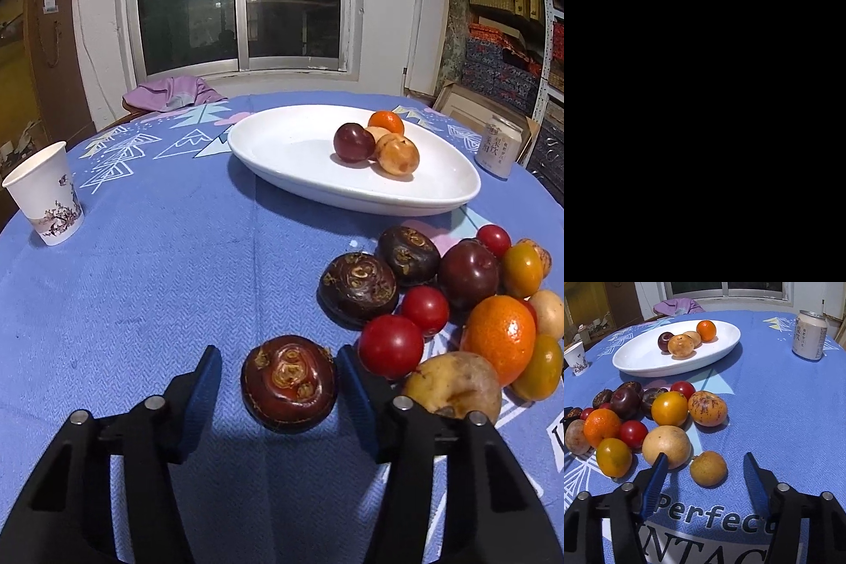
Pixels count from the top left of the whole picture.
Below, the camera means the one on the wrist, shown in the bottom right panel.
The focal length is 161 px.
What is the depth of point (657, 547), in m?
0.09
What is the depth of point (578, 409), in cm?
19.9
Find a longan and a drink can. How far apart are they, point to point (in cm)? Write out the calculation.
Longan: pixel (708, 467), depth ≈ 11.5 cm
Drink can: pixel (809, 335), depth ≈ 21.5 cm
Difference in the image plane ≈ 25.4 cm
Depth difference = 21.5 - 11.5 = 10.0 cm
Distance = sqrt(difference in the image plane^2 + depth difference^2) = sqrt(25.4^2 + 10.0^2) = 27.3 cm
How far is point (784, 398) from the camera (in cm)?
18.7
